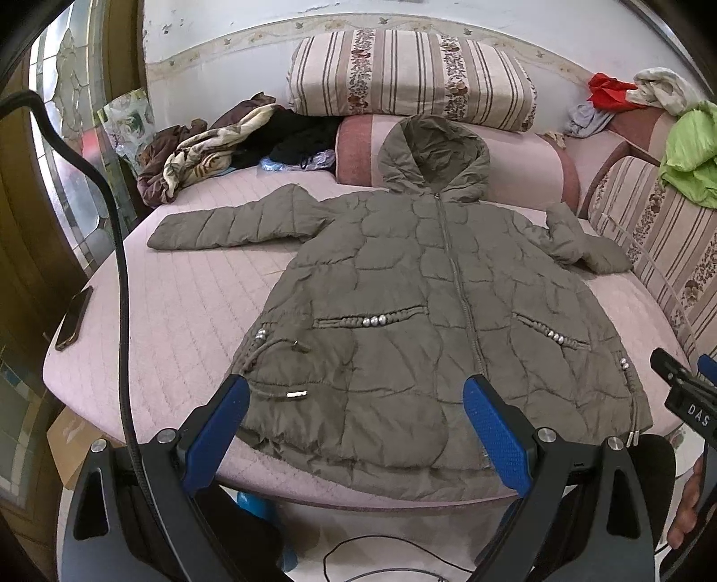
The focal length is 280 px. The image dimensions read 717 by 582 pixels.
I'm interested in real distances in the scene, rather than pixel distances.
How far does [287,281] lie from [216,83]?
1041 mm

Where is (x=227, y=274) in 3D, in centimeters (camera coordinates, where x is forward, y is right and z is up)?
(42.4, -21.6, 4.3)

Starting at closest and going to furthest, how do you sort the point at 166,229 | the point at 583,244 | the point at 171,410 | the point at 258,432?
the point at 258,432 < the point at 171,410 < the point at 583,244 < the point at 166,229

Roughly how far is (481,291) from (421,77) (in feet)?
2.156

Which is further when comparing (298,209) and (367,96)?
(367,96)

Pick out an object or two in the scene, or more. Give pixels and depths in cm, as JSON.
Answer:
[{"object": "bed", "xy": [179, 305], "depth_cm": 37.0}, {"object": "coat", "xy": [416, 323], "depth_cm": 31.5}]

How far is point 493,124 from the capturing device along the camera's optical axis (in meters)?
0.652

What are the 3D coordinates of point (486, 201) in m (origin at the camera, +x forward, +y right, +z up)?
(0.722, 0.385, 0.295)

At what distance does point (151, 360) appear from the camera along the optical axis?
294mm

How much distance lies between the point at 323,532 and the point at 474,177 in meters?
0.920

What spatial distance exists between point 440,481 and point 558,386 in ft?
0.565

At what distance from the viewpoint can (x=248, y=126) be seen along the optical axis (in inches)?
27.14

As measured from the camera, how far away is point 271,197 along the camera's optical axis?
0.533 metres

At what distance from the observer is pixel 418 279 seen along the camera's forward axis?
1.243 feet

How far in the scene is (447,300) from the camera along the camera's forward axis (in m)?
0.344

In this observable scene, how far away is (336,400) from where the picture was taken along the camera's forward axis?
24.6cm

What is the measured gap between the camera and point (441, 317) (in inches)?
12.68

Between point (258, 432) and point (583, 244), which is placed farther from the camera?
point (583, 244)
